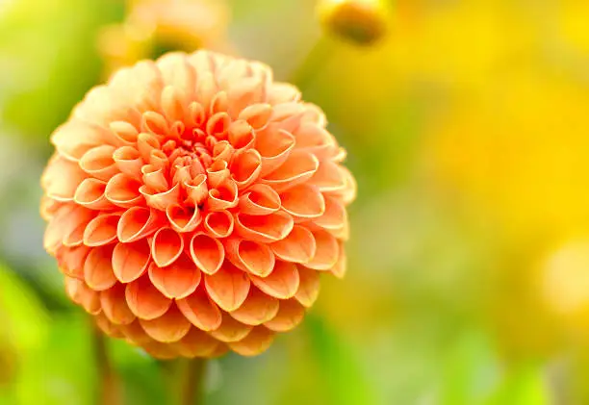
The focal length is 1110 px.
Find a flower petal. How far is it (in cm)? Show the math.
Position in the image: (264, 226)
Edge pixels: (236, 227), (293, 225)
Apparent size = sqrt((293 - 236)^2 + (227 - 225)^2) = 57 px
True size: about 1.5 cm
Distance = focal length * true size / apparent size = 1110 * 1.5 / 57 = 29.2 cm
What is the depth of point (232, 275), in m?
0.289
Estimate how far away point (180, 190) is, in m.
0.294
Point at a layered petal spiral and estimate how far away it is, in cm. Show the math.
Position in the image: (197, 204)
Edge pixels: (53, 158), (345, 256)
Apparent size = sqrt((345 - 53)^2 + (256 - 158)^2) = 308 px
True size: about 8.1 cm
Distance = focal length * true size / apparent size = 1110 * 8.1 / 308 = 29.2 cm
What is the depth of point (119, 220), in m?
0.286
